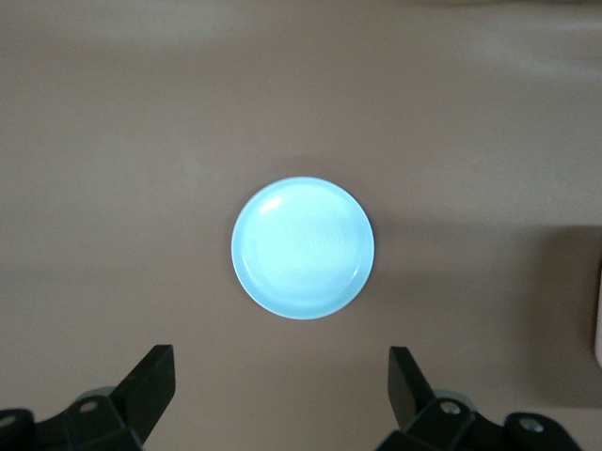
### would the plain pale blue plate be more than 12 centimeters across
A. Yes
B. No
A

